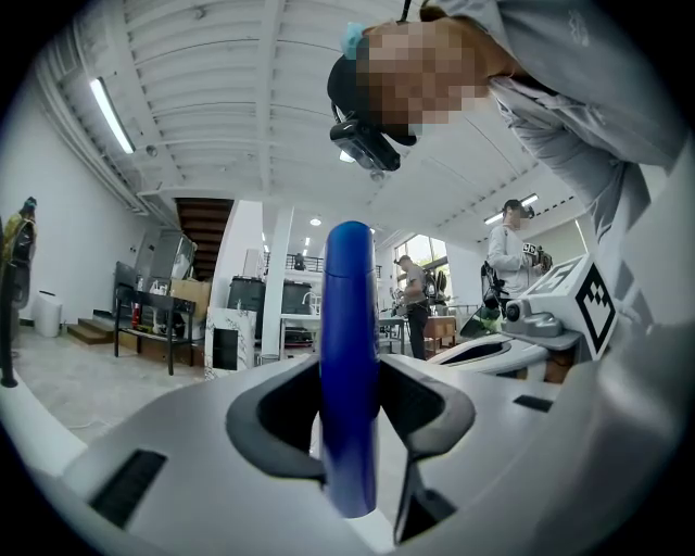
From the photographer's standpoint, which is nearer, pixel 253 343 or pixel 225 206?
pixel 253 343

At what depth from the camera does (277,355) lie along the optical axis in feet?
5.971

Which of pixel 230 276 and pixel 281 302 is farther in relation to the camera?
pixel 230 276

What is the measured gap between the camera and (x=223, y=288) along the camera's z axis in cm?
213.4

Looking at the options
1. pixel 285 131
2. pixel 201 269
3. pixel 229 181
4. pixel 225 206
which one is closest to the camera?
pixel 285 131

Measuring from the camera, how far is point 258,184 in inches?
89.45

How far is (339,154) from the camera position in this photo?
1.918 metres

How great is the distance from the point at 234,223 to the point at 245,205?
24.87 inches

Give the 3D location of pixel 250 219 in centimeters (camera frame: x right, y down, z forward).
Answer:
(-208.5, -121.9, 310.5)

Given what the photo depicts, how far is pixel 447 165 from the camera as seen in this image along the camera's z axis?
6.282ft

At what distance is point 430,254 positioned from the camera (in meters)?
5.881

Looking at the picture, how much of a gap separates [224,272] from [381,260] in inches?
227.90

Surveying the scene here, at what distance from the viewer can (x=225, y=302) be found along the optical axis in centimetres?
220.9

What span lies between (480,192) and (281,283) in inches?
144.40

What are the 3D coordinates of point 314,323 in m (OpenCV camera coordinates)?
(-0.406, 0.559, 1.917)

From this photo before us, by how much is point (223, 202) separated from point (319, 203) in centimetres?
182.8

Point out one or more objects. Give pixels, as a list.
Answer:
- bottle (350, 293)

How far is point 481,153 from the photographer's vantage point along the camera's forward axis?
62.11 inches
